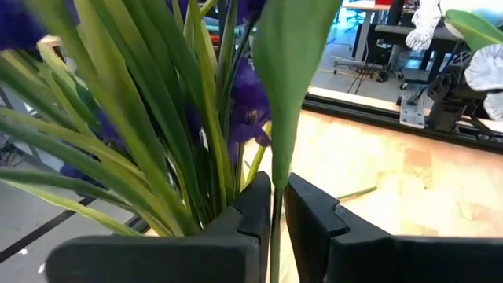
<question>Does the green leaf at x=481, y=34 lie on the left-hand or right-hand side of the gripper?</question>
<answer>My answer: right.</answer>
<question>What is the depth gap between the gripper fingertips and the green leaf at x=481, y=34, along the approach direction only (millimeters)?</question>
<answer>Looks like 64 millimeters.</answer>
<question>For the hand to aim right at the green leaf at x=481, y=34, up or down according to its camera?</question>
<answer>Up, in the image.</answer>
